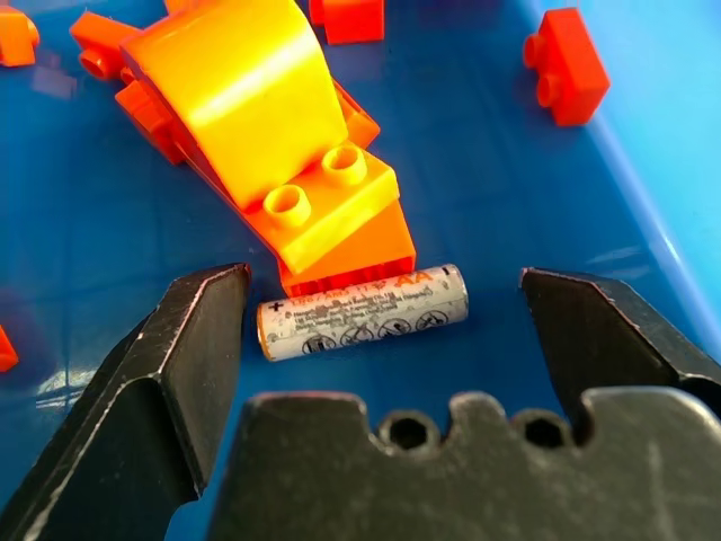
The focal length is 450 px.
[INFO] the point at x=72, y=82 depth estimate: 141 mm
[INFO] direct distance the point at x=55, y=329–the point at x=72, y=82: 83 mm
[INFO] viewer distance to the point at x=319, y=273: 98 mm
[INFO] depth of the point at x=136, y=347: 63 mm
